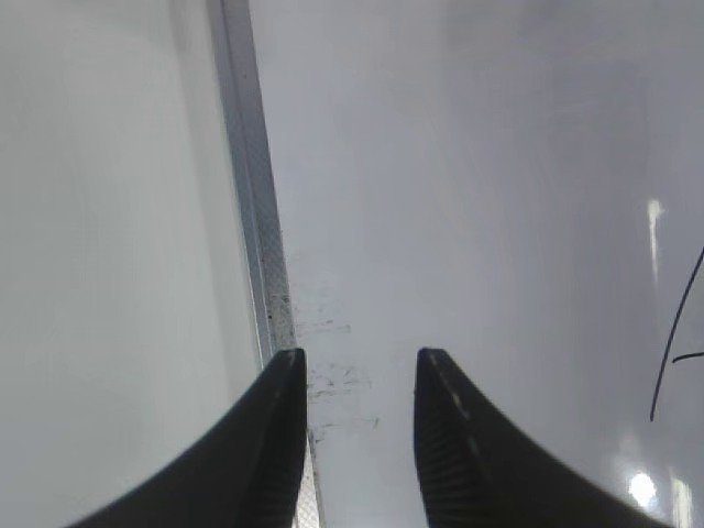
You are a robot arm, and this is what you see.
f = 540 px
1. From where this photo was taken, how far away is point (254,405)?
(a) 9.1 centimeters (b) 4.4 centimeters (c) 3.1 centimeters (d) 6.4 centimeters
a
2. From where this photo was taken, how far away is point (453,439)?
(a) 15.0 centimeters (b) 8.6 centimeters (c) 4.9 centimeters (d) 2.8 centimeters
b
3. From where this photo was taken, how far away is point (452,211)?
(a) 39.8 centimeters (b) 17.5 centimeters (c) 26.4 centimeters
c
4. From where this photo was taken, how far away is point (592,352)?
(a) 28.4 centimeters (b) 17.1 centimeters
a
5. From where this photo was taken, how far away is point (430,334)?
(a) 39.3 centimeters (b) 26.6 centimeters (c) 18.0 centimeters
b
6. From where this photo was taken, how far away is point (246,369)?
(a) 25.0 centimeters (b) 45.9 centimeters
a
